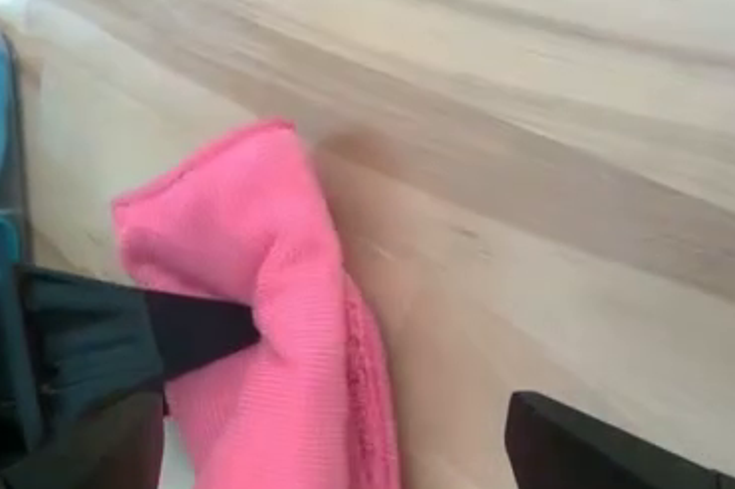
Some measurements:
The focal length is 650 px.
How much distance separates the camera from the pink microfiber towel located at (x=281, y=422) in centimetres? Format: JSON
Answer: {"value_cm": 19.3}
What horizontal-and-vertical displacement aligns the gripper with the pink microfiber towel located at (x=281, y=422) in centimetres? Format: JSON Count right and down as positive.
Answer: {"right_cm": -1.2, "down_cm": 4.4}
